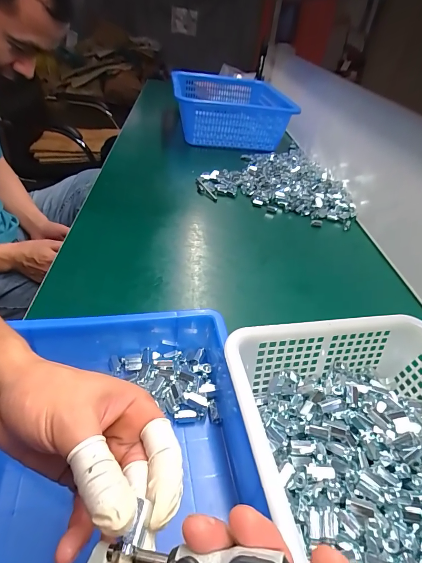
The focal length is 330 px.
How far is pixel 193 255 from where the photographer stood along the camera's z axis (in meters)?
0.556

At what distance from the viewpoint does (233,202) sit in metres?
0.723

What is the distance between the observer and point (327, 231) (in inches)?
26.41

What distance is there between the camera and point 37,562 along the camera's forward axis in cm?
24.1

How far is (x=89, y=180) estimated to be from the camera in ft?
2.874

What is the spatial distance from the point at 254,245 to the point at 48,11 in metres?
0.483

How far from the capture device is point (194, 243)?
0.584 metres

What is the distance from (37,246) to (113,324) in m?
0.438

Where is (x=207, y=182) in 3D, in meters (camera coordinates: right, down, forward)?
(-0.008, -0.231, 0.774)

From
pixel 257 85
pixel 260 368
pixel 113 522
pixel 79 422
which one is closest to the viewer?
pixel 113 522

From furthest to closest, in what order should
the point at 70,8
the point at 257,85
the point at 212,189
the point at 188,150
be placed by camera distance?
the point at 257,85, the point at 188,150, the point at 212,189, the point at 70,8

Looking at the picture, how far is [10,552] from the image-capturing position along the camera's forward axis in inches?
9.58

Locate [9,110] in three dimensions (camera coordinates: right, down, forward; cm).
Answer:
(-81.3, -69.0, 133.5)

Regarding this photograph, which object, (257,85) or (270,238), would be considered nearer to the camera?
(270,238)

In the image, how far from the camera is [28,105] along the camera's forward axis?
1.316 meters

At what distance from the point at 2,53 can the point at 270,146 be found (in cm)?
69.8

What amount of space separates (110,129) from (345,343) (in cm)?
184.6

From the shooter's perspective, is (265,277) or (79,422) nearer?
(79,422)

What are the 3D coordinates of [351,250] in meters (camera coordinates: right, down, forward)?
(0.266, -0.059, 0.627)

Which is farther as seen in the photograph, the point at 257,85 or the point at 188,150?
the point at 257,85

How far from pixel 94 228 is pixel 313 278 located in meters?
0.391

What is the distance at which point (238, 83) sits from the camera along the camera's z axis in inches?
47.83

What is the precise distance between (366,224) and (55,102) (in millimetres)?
1833
